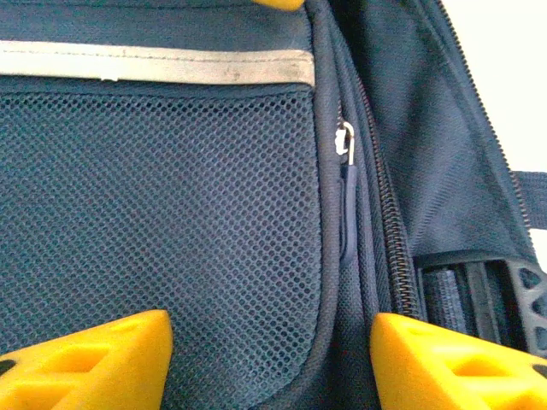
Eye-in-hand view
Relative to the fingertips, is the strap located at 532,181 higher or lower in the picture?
higher

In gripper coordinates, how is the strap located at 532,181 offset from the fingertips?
4.2 inches right, then 0.9 inches up, then 2.3 inches forward

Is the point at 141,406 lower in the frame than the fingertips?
yes

